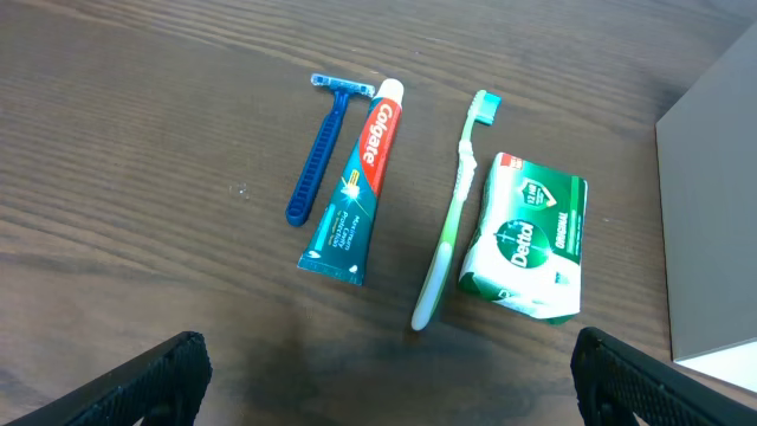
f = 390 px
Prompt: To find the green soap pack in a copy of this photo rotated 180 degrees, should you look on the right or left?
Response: Left.

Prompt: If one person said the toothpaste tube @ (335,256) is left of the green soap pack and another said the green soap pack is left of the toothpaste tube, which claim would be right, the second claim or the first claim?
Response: The first claim.

